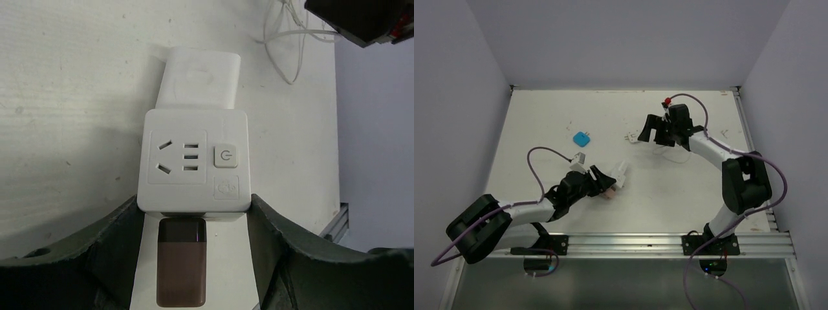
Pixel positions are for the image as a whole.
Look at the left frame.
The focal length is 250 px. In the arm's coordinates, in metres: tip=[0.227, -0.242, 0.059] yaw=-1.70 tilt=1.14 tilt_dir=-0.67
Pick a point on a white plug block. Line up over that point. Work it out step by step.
White plug block: pixel (199, 78)
Where the gripper would land: (197, 198)
Gap right in the picture ≈ 0.015 m
Gap up in the picture ≈ 0.079 m
Picture right, in the arm's axes = (cos(yaw), sin(yaw)) = (cos(-1.70), sin(-1.70)) = (-0.129, -0.992)
Picture up, in the arm's axes = (-sin(yaw), cos(yaw)) = (0.992, -0.129)
Move = gap right · picture right + gap up · picture up = 0.015 · (-0.129, -0.992) + 0.079 · (0.992, -0.129) = (0.076, -0.025) m
Target = tip + move = (0.227, -0.242) + (0.076, -0.025) = (0.303, -0.267) m
Distance to move = √(0.076² + (-0.025)²) = 0.080 m
Lined up before the move (within 0.02 m)? 0.080 ≥ 0.02, so no
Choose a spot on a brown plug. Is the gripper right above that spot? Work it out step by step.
Brown plug: pixel (182, 261)
Where the gripper would land: (197, 198)
Gap right in the picture ≈ -0.019 m
Gap up in the picture ≈ -0.030 m
Picture right, in the arm's axes = (cos(yaw), sin(yaw)) = (cos(-1.70), sin(-1.70)) = (-0.129, -0.992)
Picture up, in the arm's axes = (-sin(yaw), cos(yaw)) = (0.992, -0.129)
Move = gap right · picture right + gap up · picture up = -0.019 · (-0.129, -0.992) + (-0.030) · (0.992, -0.129) = (-0.027, 0.023) m
Target = tip + move = (0.227, -0.242) + (-0.027, 0.023) = (0.200, -0.219) m
Distance to move = √((-0.027)² + 0.023²) = 0.035 m
Lined up (within 0.02 m)? 0.035 ≥ 0.02, so no
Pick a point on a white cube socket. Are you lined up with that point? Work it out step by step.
White cube socket: pixel (194, 160)
Where the gripper would land: (197, 198)
Gap right in the picture ≈ -0.012 m
Gap up in the picture ≈ 0.022 m
Picture right, in the arm's axes = (cos(yaw), sin(yaw)) = (cos(-1.70), sin(-1.70)) = (-0.129, -0.992)
Picture up, in the arm's axes = (-sin(yaw), cos(yaw)) = (0.992, -0.129)
Move = gap right · picture right + gap up · picture up = -0.012 · (-0.129, -0.992) + 0.022 · (0.992, -0.129) = (0.023, 0.009) m
Target = tip + move = (0.227, -0.242) + (0.023, 0.009) = (0.250, -0.233) m
Distance to move = √(0.023² + 0.009²) = 0.025 m
Lined up (within 0.02 m)? 0.025 ≥ 0.02, so no
